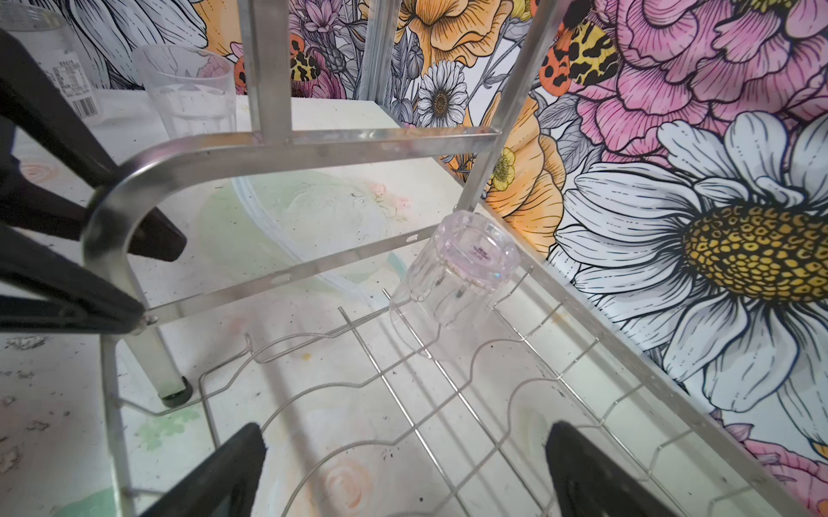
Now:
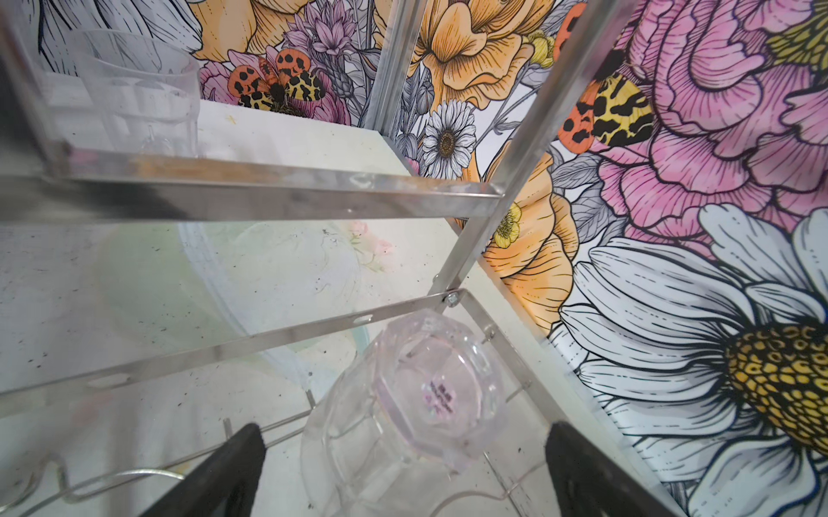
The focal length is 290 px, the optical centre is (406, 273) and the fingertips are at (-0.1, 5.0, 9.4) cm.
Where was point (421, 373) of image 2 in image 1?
[468, 243]
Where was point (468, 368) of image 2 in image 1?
[493, 243]
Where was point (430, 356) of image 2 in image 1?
[474, 236]
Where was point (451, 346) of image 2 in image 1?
[480, 232]
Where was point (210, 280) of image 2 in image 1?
[280, 240]
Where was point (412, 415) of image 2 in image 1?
[468, 258]
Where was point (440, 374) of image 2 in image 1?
[478, 243]
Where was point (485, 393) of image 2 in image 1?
[510, 252]
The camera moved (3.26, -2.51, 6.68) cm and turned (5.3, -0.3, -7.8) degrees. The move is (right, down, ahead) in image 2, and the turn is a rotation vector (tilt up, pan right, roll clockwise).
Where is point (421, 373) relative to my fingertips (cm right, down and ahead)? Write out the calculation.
In image 1: (468, 243)
Lens distortion: small, but non-square pixels can throw off triangulation
Estimated depth ≈ 9.6 cm
Right of the camera ≈ 0.5 cm
Down from the camera ≈ 3.1 cm
Offset = (right, down, depth) - fingertips = (0.5, 3.1, 9.6) - (-0.1, 5.0, 9.4) = (0.6, -1.9, 0.2) cm
Between the fingers? maybe
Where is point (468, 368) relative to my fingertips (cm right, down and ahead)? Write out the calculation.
In image 1: (493, 243)
Lens distortion: small, but non-square pixels can throw off triangulation
Estimated depth ≈ 10.0 cm
Right of the camera ≈ 2.2 cm
Down from the camera ≈ 3.1 cm
Offset = (right, down, depth) - fingertips = (2.2, 3.1, 10.0) - (-0.1, 5.0, 9.4) = (2.3, -1.9, 0.6) cm
Between the fingers? maybe
